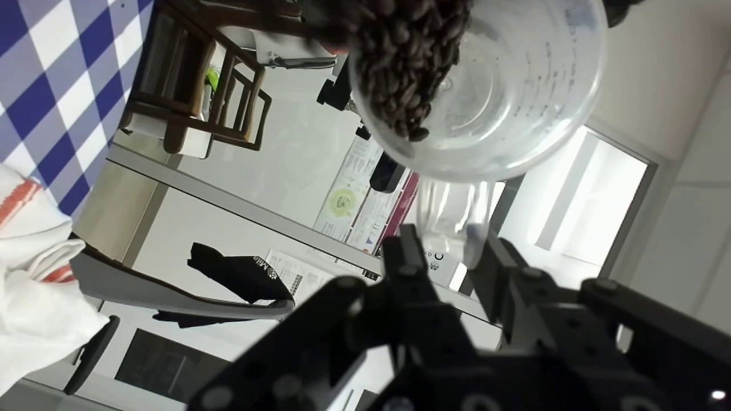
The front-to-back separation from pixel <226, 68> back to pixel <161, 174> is 1.1 metres.
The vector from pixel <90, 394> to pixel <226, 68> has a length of 2.3 metres.
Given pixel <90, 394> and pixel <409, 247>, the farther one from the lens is pixel <90, 394>.
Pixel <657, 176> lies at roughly 2.7 metres from the camera.
